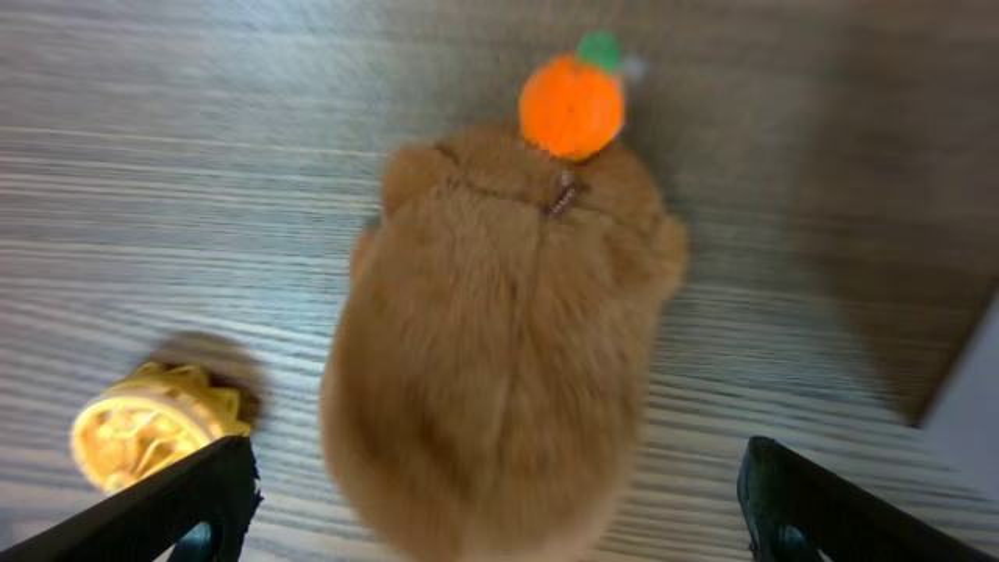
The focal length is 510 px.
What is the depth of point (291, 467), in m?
0.20
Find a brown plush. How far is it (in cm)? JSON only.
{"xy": [519, 264], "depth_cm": 9.6}
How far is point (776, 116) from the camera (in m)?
0.14
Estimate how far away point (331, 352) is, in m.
0.11
